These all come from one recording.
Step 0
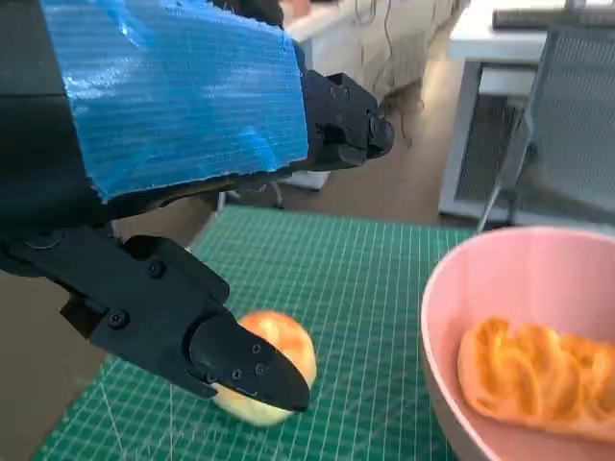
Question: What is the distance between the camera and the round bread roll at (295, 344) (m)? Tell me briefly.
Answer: That's 0.260 metres.

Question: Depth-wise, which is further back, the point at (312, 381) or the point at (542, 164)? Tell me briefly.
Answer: The point at (542, 164), it's more distant.

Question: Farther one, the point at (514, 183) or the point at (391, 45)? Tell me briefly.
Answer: The point at (391, 45) is deeper.

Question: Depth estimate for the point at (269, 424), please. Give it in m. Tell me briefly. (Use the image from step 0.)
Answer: Looks like 0.252 metres.

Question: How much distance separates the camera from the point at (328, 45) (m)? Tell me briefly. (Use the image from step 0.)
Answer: Approximately 1.688 metres.

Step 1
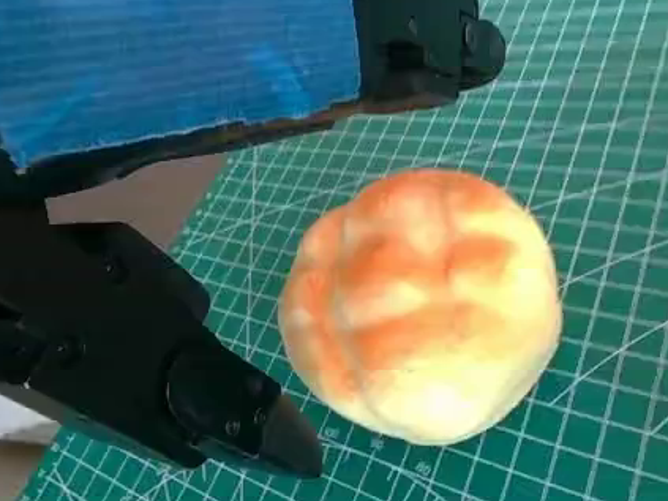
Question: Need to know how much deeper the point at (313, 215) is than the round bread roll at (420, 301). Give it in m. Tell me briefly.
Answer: Something like 0.097 metres.

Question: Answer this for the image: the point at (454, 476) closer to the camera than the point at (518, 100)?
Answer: Yep

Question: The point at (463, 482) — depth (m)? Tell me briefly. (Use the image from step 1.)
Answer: It's 0.165 metres away.

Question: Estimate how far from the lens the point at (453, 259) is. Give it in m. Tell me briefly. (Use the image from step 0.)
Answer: About 0.238 metres.

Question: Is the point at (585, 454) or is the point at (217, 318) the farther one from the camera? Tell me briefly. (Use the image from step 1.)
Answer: The point at (217, 318), it's more distant.

